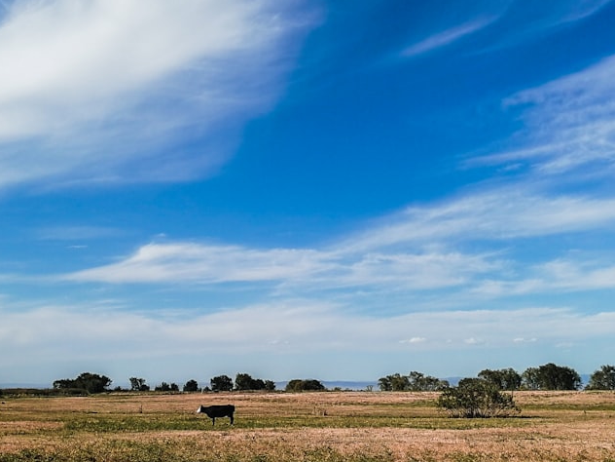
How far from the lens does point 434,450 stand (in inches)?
1283

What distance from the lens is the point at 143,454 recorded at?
30.5m

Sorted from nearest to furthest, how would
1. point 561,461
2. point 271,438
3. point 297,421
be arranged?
point 561,461 < point 271,438 < point 297,421

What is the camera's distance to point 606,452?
1258 inches

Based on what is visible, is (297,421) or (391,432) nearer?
(391,432)

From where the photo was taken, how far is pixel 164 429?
165 ft

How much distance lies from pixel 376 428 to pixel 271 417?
20.4m

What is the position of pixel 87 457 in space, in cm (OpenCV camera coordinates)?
(-1096, 1131, 2930)

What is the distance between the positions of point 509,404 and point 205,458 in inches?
2271

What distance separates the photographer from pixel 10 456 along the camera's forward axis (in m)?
28.9

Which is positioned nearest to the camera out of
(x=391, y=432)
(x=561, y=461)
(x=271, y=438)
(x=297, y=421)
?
(x=561, y=461)

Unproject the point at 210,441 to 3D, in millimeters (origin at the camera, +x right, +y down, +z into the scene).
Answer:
(-6177, 13419, 38075)

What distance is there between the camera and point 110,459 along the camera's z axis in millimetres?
28945

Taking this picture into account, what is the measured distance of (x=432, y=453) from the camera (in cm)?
3148

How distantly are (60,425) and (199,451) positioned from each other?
3016 centimetres

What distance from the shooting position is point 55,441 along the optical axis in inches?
1497

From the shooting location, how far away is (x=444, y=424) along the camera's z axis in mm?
59820

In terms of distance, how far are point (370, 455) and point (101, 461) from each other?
13.2 meters

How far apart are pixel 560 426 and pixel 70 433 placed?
41.5 meters

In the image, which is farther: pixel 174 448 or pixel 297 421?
pixel 297 421

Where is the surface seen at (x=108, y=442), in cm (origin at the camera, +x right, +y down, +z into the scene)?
(-1240, 1320, 3683)

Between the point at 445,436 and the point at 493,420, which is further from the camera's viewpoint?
the point at 493,420

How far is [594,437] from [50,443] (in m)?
35.6
